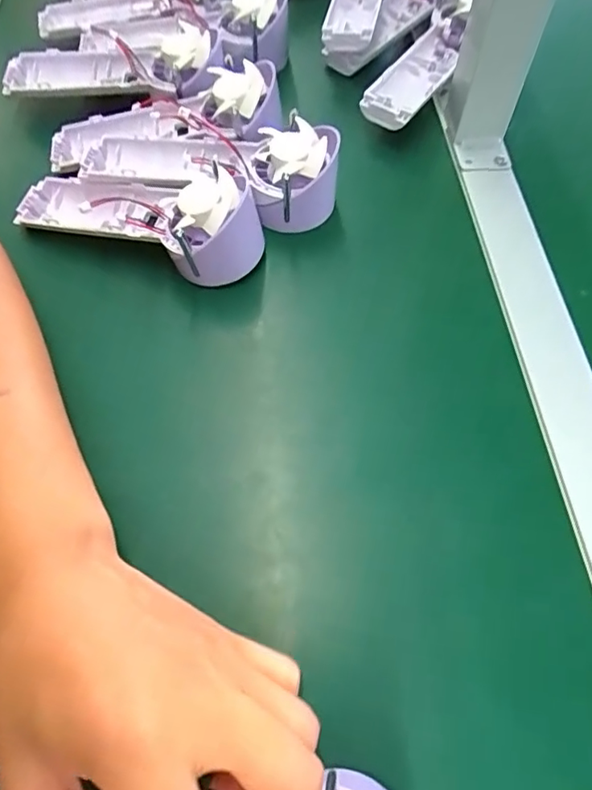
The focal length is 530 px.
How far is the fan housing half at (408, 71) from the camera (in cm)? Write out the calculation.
Edges: (364, 116), (462, 19)
Physical size ≈ 11.3 cm
Size in the image = √((462 - 364)² + (116 - 19)²) = 138 px
Distance = focal length · physical size / size in the image = 530 · 11.3 / 138 = 43.4 cm
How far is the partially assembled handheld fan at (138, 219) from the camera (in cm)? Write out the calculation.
Edges: (32, 186), (260, 262)
Physical size ≈ 15.9 cm
Size in the image = √((260 - 32)² + (262 - 186)²) = 240 px
Distance = focal length · physical size / size in the image = 530 · 15.9 / 240 = 35.1 cm
